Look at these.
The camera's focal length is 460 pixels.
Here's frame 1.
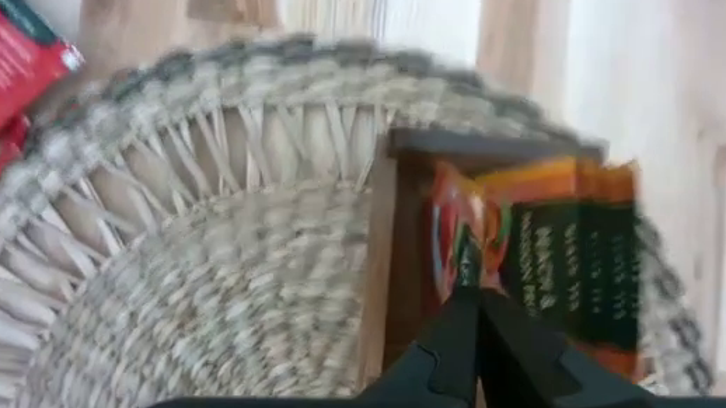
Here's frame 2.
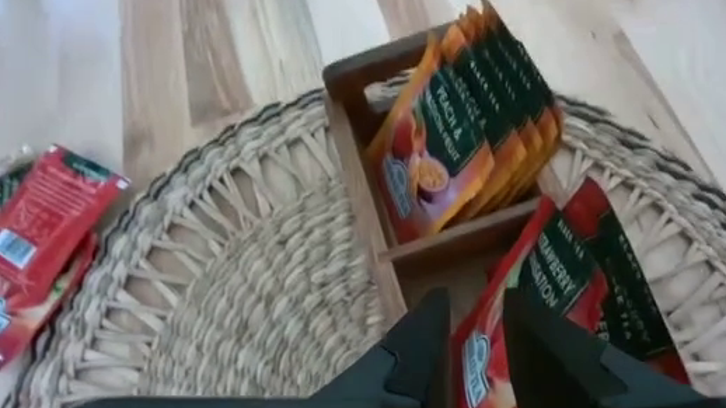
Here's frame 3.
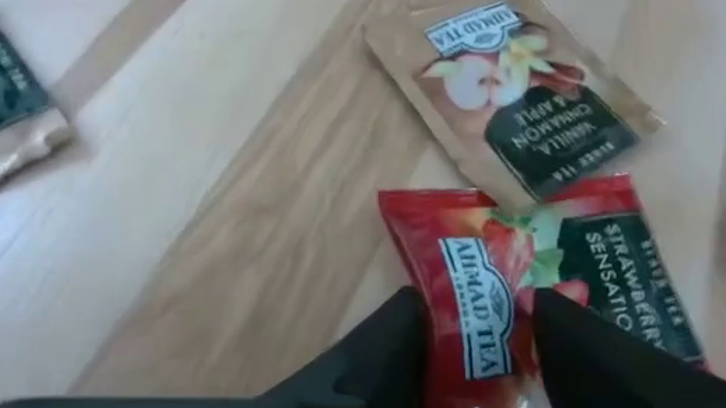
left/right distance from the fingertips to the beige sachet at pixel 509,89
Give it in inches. Approximately 0.5 in right.
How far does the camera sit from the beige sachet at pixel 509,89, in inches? Its depth is about 5.5 in.
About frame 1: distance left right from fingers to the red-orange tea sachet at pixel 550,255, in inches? My estimate is 1.0 in right.
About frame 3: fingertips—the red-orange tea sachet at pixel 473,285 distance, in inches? Close to 0.4 in.
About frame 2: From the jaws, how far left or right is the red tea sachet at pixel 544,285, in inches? Best guess: 0.9 in right.
